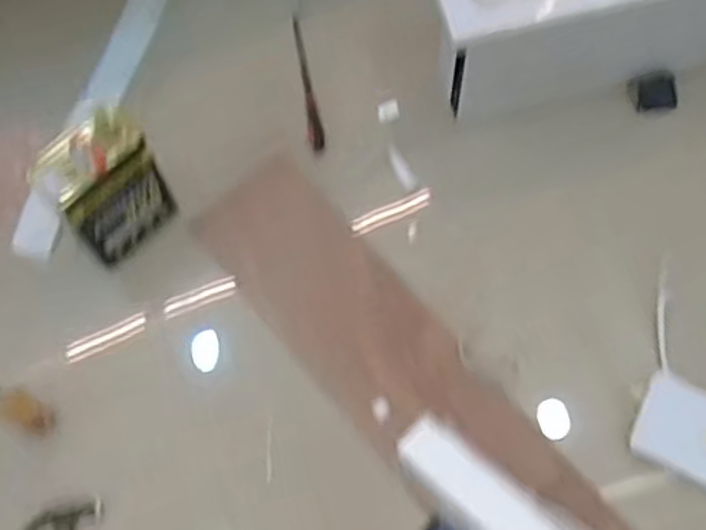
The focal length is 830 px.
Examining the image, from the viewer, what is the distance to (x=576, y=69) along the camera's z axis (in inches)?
57.19

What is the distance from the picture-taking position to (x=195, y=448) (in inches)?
54.13

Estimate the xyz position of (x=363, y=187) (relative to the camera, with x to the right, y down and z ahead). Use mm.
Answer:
(19, -135, 1443)

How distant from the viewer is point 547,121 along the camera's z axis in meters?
1.468

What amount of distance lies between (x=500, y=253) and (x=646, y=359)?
0.284 m

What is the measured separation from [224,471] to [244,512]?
0.238 ft

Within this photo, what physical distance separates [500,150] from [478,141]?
0.040m

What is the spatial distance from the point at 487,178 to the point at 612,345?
351 mm

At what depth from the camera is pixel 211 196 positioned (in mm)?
1442

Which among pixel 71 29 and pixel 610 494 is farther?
pixel 71 29

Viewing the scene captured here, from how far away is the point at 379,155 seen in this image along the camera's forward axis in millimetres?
1445

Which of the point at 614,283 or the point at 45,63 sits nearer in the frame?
the point at 614,283

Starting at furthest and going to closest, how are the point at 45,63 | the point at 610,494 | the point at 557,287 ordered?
the point at 45,63 → the point at 557,287 → the point at 610,494

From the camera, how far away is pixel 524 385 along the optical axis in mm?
1276

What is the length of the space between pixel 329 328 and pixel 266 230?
0.679ft

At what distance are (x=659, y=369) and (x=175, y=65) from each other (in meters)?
0.985

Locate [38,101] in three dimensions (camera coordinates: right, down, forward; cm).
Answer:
(-56.4, -29.3, 148.0)

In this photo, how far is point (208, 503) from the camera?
136.7 centimetres

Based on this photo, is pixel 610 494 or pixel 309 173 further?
pixel 309 173

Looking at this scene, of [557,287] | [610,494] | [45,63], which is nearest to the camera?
[610,494]

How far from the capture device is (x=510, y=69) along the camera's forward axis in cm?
144.5

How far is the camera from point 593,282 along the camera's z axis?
1.344m

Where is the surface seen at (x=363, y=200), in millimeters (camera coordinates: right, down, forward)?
(19, -112, 1438)
